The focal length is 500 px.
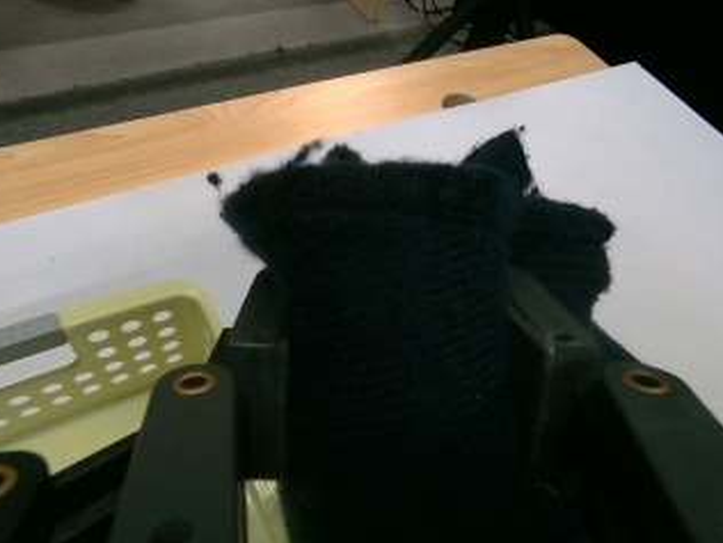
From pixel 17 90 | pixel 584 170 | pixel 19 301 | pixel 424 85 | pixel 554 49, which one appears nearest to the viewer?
pixel 19 301

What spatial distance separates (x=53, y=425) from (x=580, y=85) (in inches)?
22.98

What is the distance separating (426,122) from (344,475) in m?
0.437

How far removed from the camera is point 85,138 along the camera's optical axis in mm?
406

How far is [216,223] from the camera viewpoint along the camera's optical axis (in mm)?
363

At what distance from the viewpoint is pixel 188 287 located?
23.9 cm

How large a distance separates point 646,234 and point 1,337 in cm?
47.6

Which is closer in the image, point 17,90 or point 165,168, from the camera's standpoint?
point 165,168

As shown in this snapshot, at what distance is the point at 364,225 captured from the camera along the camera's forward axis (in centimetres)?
7.9

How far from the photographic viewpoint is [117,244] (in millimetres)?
337

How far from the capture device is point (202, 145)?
0.427 m

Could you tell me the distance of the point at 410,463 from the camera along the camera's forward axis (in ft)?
0.251

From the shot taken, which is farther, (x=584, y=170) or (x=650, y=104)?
(x=650, y=104)

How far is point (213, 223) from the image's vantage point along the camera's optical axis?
1.190 ft

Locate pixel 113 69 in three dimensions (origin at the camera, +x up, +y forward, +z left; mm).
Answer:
(543, 1302, 670)

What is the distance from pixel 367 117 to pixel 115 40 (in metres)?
1.232

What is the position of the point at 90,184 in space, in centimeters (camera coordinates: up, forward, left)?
(6.9, 38.1, 21.4)

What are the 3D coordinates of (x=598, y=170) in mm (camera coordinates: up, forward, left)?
(96, 483, -226)

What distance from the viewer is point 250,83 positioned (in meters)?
1.384

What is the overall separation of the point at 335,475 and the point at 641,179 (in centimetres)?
50.8

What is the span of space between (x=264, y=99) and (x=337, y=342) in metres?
0.445

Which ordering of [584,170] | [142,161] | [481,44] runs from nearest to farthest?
1. [142,161]
2. [584,170]
3. [481,44]
